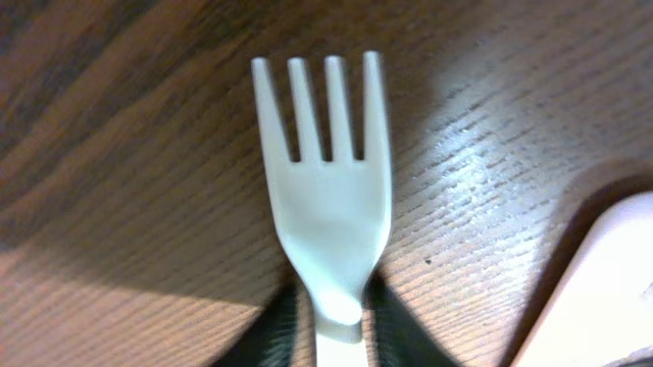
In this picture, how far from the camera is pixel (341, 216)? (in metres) About 0.075 metres.
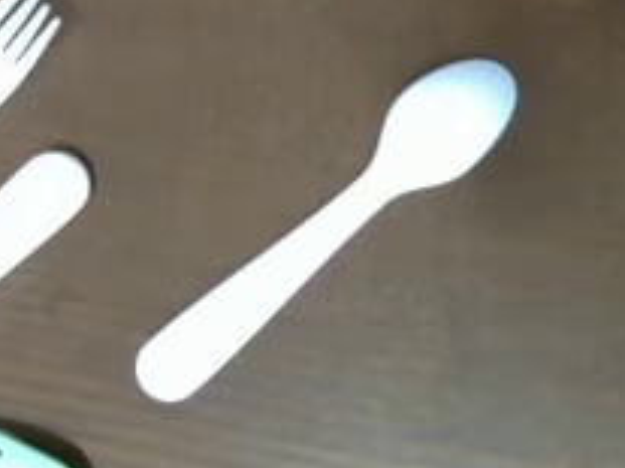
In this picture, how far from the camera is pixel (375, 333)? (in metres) About 0.334 metres.
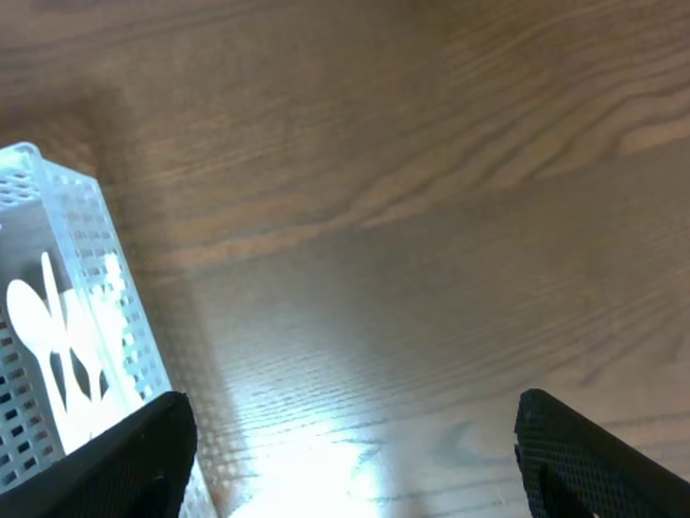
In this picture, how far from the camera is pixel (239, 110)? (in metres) About 0.378 metres.
